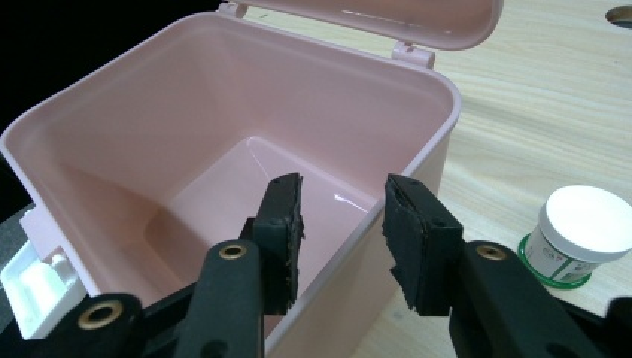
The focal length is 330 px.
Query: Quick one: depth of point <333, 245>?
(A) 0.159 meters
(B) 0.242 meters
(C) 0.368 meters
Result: B
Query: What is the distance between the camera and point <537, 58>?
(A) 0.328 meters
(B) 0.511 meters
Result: A
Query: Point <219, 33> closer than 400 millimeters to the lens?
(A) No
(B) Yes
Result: B
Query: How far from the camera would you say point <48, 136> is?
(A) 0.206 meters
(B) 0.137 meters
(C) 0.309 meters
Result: A
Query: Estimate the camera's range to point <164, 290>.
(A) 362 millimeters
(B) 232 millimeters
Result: B
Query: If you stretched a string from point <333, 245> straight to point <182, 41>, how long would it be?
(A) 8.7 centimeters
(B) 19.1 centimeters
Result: B
